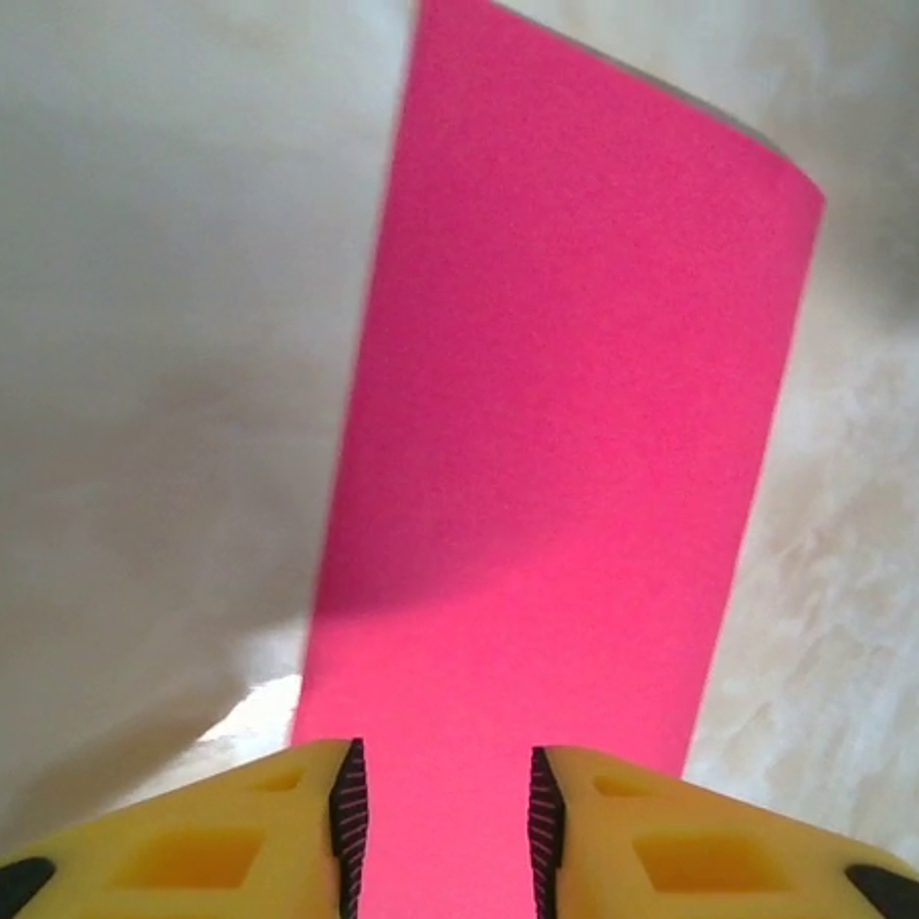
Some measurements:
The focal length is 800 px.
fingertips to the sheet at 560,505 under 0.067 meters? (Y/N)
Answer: Y
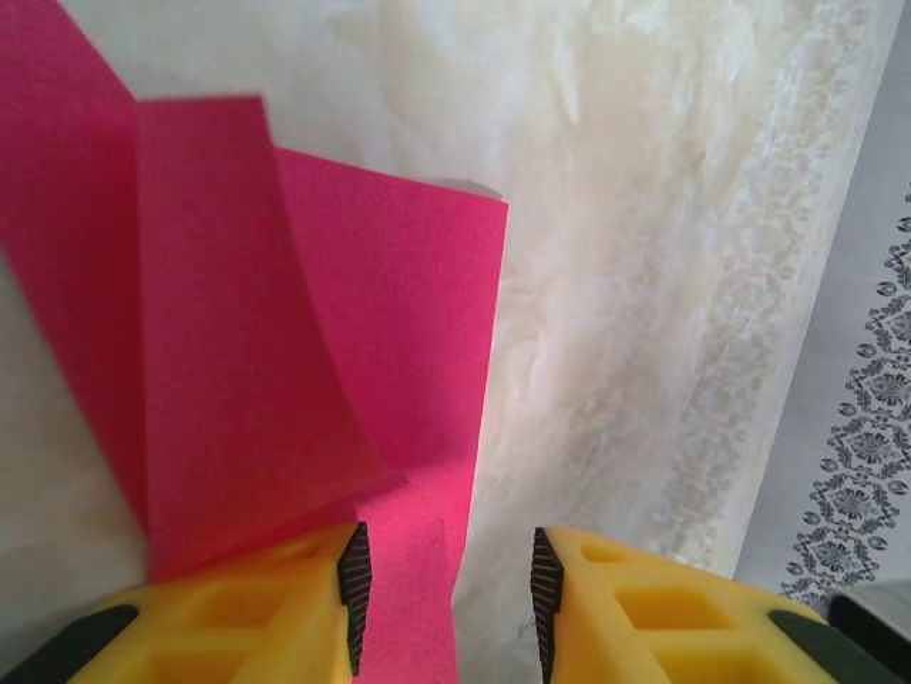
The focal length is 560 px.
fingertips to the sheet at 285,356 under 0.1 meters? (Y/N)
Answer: Y
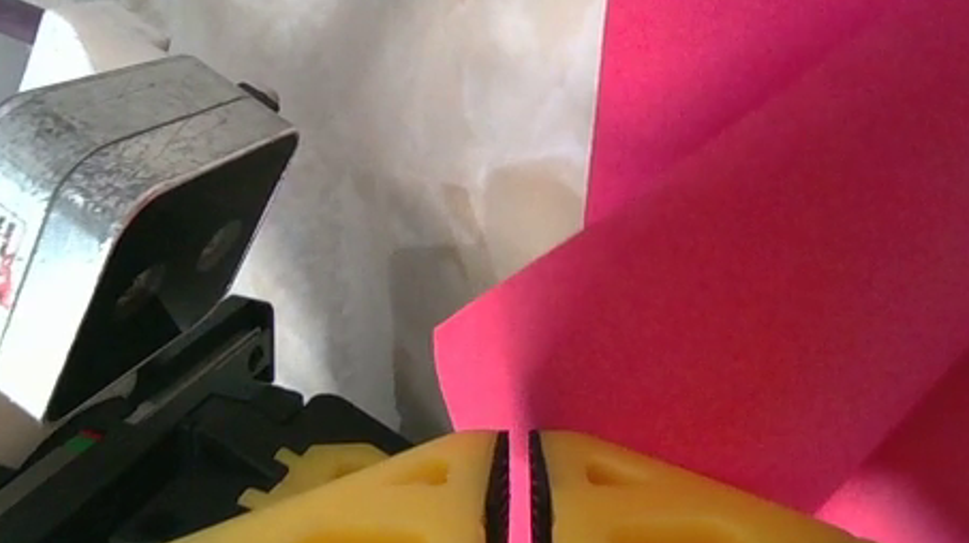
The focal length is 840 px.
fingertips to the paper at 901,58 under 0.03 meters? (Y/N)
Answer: N
